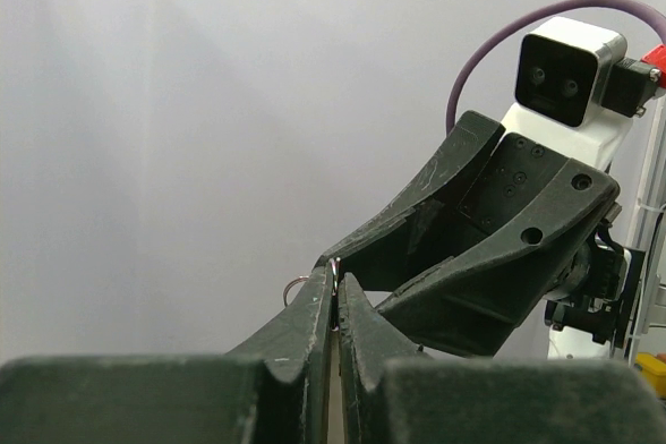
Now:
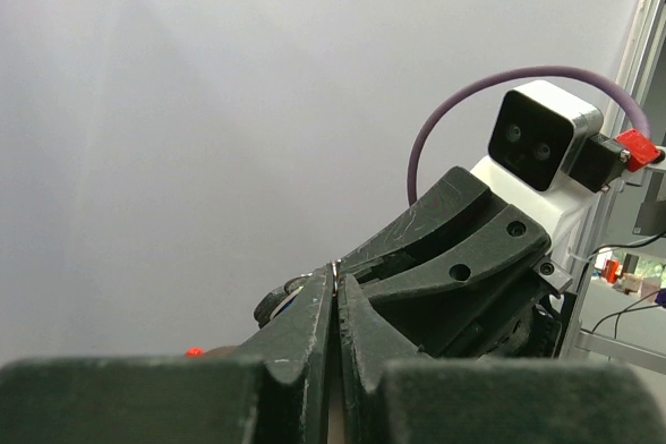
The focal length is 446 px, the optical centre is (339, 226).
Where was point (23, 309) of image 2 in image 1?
[105, 307]
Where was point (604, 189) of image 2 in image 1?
[639, 112]
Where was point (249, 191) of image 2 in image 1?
[296, 176]
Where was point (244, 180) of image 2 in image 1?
[289, 166]
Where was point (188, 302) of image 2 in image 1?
[250, 289]
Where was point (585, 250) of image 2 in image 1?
[657, 199]
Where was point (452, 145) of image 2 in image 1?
[498, 104]
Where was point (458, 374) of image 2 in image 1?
on the gripper
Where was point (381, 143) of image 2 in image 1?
[422, 111]
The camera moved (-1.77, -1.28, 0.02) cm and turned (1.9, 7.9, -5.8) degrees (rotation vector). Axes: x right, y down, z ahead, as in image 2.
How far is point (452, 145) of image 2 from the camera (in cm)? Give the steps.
In image 1: (498, 104)
Lens distortion: small
Without the rotation = (498, 104) rotated by (-1.9, -7.9, 5.8) degrees = (441, 137)
Shift in x = 441 - 452 = -11 px
Pixels from centre = 441 - 339 = 102 px
Depth = (focal length · move right - pixels from centre · move ahead) / shift = (446 · (-1.77) - 102 · 0.02) / (-11) = (-789.42 - 2.04) / (-11) = -791.46 / (-11) = 72.0 cm
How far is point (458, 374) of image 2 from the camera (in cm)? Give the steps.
In image 1: it moves with the camera, so can't triangulate
Estimated depth ≈ 3.3 cm
